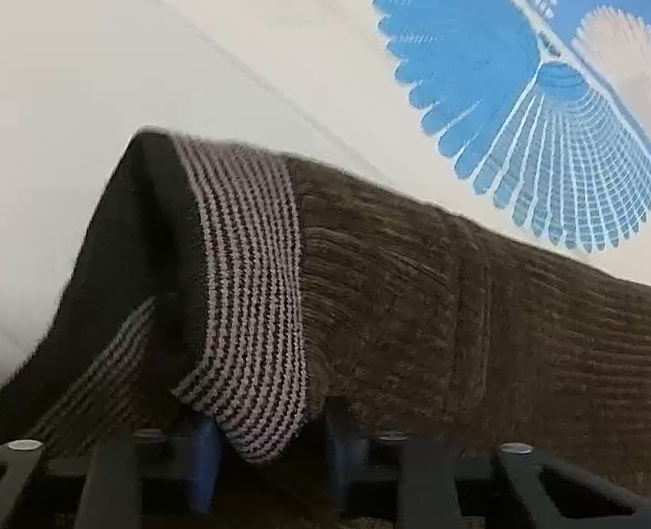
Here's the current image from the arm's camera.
Depth to the point at (509,38), please. [centimeters]
=> 32.0 cm
Which is nearer to us in this shot, the point at (119,466) or the point at (81,31)?
=> the point at (119,466)
How far away from the viewer does the point at (557,169) sit (centimeters)?
=> 31.8 cm
Would you say the point at (103,409) lies more than 20 cm from where the camera is? Yes or no?
=> no
Need depth of the point at (590,254) from the camera. [centimeters]
=> 32.2 cm
How far into the scene is the point at (583,195), counting from the camera (centimeters)?
=> 32.7 cm
Measure how far the point at (509,38) and the point at (583,195) are from each other. [centimeters]
=> 10.6 cm
What distance is there between the point at (557,169) and the point at (103,409) (centimeters)?
=> 28.5 cm
